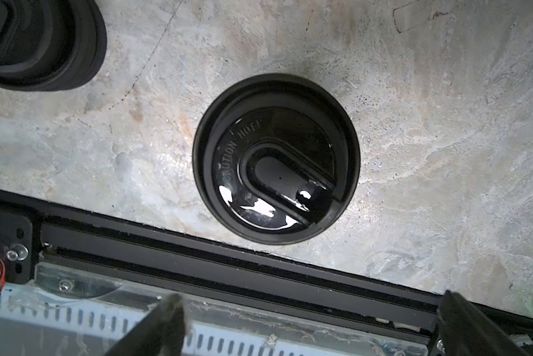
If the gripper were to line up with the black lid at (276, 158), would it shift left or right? Left.
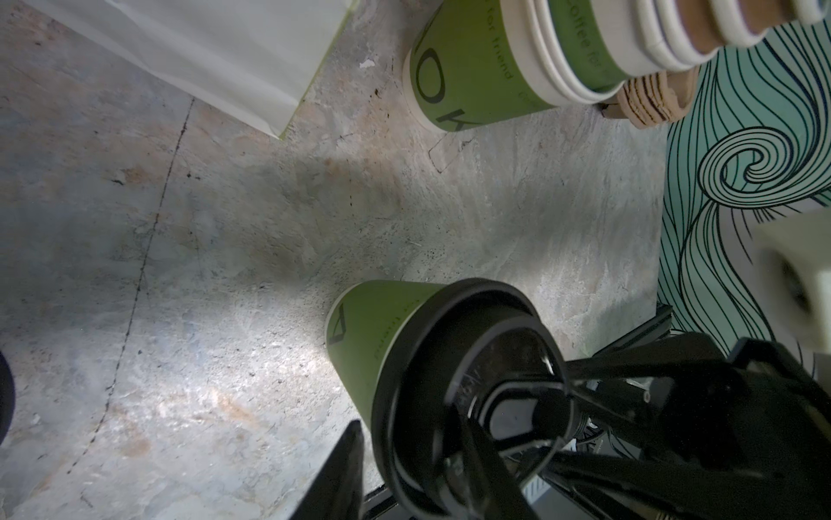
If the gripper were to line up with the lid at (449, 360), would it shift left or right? Right.
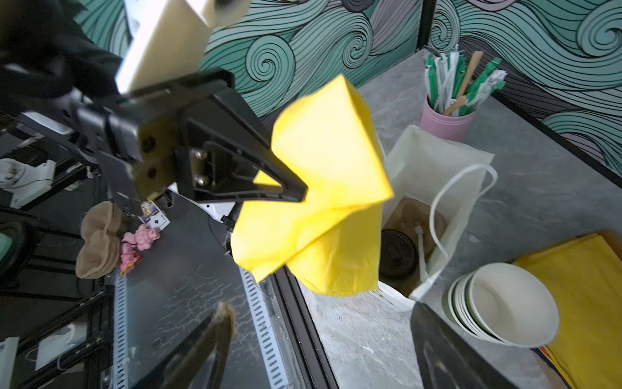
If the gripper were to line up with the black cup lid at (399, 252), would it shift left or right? Right.
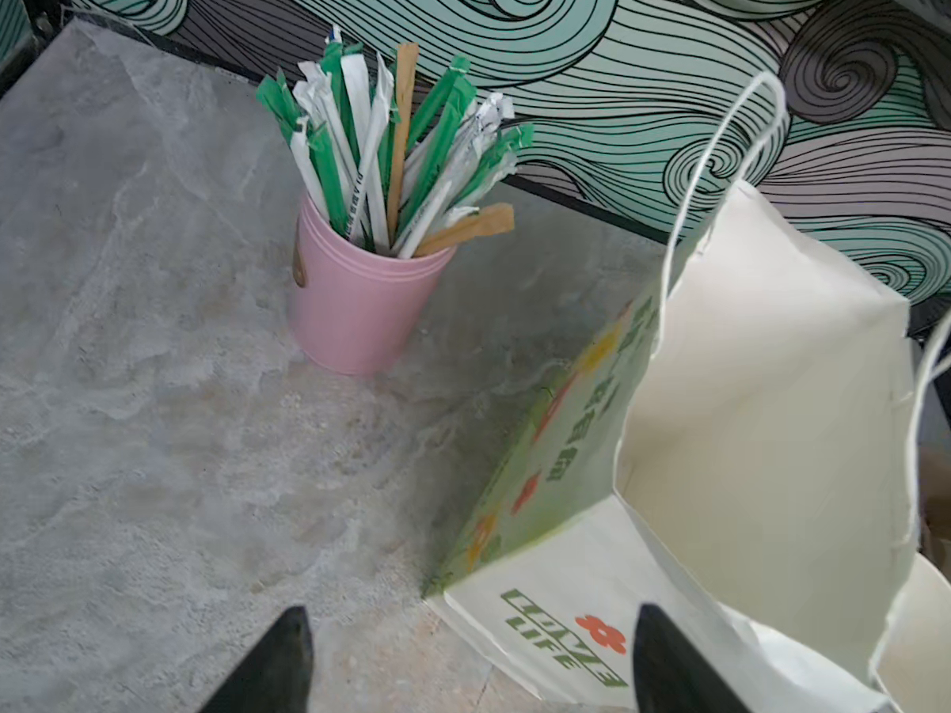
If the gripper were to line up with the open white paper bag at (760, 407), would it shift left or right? Right.
